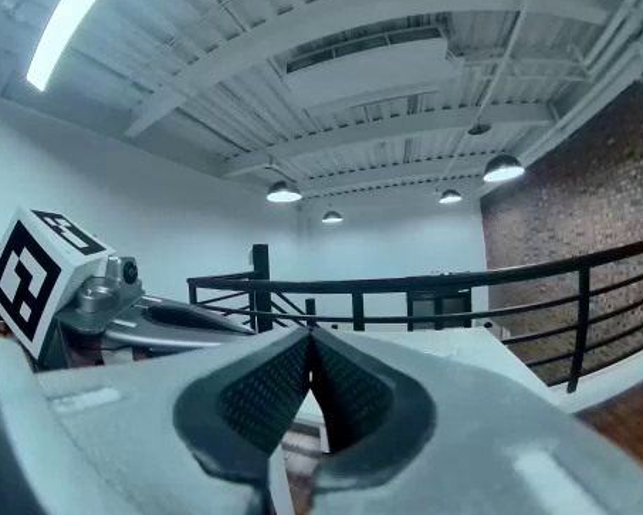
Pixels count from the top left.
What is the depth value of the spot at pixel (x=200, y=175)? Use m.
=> Maybe 3.322 m.
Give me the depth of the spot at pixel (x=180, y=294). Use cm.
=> It's 321.2 cm away.
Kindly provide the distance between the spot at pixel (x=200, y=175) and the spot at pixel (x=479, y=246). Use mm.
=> Straight line: 7579 mm.
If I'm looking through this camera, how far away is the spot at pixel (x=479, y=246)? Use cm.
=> 587.4 cm from the camera.
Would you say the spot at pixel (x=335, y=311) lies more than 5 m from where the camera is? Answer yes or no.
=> Yes.
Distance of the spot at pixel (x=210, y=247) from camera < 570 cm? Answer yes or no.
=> Yes.
